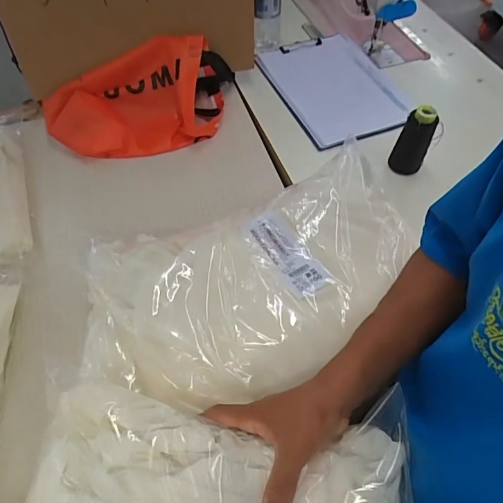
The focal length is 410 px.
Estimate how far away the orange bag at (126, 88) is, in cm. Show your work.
Opposite edges: (67, 147), (226, 62)
True span ≈ 30.9 cm
Span in pixels = √((226 - 67)² + (147 - 62)²) = 180 px
Distance from the camera = focal length · true span / span in pixels = 410 · 30.9 / 180 = 70.4 cm
